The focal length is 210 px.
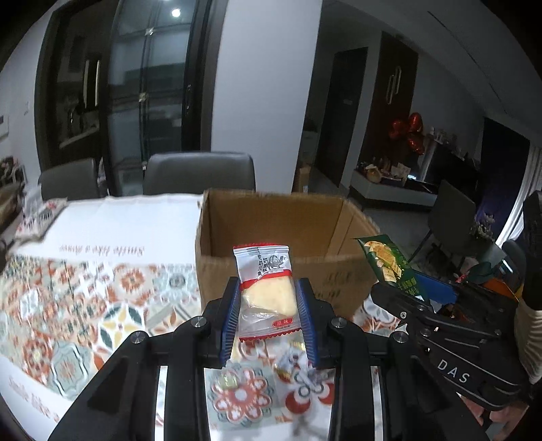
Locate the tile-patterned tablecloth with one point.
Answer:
(85, 305)

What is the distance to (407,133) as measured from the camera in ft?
6.518

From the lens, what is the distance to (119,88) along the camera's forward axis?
2.904ft

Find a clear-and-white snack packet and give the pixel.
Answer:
[266,293]

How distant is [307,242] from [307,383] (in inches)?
9.58

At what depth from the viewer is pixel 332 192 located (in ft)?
8.666

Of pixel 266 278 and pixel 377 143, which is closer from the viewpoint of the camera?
pixel 266 278

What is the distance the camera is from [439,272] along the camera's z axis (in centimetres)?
146.2

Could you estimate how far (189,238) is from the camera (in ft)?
1.433

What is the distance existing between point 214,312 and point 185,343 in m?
0.025

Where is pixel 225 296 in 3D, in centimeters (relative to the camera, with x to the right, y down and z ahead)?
(-2.2, 3.3, 10.0)

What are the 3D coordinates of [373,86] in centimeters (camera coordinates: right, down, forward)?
(123.5, -169.7, 178.5)

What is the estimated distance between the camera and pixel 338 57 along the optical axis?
7.510ft

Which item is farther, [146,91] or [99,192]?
[146,91]

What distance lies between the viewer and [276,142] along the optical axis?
4.274 feet

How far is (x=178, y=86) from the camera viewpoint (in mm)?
1017

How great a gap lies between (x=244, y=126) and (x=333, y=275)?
1.225 meters

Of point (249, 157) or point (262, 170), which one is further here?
point (262, 170)

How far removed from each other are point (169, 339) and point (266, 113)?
134.8cm
